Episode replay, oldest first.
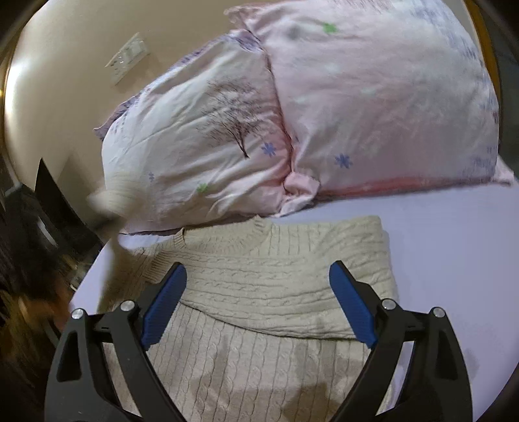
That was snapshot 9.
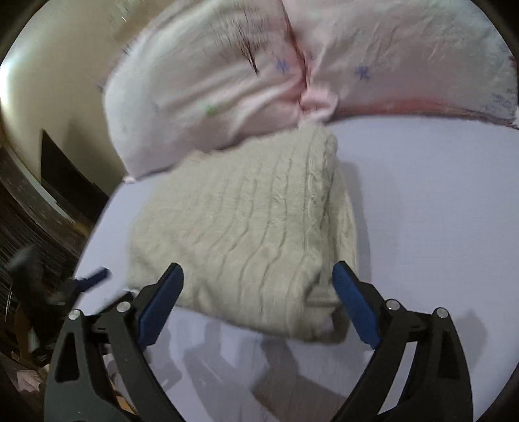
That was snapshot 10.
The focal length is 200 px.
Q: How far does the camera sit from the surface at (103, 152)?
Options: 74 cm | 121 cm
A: 74 cm
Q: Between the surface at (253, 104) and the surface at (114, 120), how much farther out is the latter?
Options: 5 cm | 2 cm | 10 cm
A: 10 cm
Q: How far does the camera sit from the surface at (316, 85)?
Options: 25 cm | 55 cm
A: 25 cm
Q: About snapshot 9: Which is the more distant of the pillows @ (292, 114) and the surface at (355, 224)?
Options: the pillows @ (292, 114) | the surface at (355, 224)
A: the pillows @ (292, 114)
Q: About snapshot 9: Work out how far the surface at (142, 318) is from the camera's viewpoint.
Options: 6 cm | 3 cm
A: 6 cm
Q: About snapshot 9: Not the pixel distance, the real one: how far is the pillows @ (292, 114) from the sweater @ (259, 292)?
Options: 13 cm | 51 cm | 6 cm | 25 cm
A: 25 cm
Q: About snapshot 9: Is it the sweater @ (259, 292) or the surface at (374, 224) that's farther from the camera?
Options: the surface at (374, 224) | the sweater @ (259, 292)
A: the sweater @ (259, 292)
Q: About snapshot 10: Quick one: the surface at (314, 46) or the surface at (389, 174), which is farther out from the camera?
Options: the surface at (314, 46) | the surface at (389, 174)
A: the surface at (314, 46)
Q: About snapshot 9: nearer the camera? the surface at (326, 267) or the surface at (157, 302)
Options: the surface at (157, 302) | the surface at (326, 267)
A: the surface at (157, 302)
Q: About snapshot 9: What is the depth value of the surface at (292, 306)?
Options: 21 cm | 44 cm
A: 21 cm
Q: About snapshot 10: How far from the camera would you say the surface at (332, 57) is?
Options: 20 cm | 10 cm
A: 20 cm
